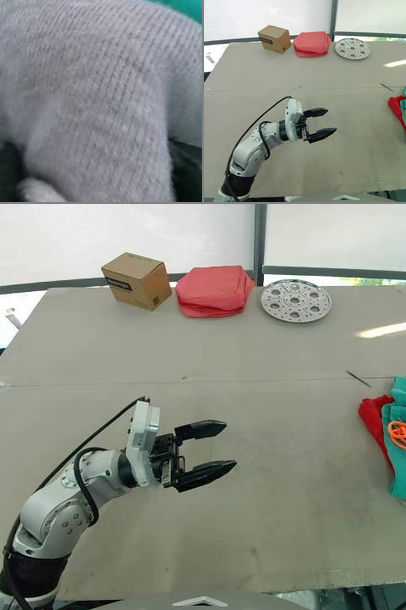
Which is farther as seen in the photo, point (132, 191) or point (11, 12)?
point (11, 12)

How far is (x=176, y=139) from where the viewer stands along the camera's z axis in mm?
86

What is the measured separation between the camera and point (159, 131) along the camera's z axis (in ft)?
0.233

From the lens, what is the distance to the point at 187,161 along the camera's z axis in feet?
0.255

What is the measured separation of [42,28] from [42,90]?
13 millimetres

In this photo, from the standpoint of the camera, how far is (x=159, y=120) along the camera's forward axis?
0.072m

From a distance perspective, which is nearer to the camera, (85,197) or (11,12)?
(85,197)

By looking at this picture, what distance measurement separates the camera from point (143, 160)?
6.6cm

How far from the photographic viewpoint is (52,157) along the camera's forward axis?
0.072 metres

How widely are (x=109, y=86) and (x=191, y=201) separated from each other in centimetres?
2.5

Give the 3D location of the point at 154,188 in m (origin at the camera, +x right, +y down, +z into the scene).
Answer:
(0.009, 0.014, 0.065)

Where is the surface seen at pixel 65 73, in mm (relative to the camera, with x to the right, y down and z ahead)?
(-7, -5, 76)

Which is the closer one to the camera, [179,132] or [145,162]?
[145,162]

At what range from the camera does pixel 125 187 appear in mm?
64

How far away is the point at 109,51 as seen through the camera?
0.244 ft

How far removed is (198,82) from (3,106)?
0.138 feet

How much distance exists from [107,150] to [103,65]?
17mm

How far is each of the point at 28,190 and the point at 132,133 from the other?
0.83 inches

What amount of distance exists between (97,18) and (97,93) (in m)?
0.016

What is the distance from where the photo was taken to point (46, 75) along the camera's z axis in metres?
0.079

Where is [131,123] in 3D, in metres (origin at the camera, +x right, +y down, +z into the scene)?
(0.005, 0.004, 0.069)
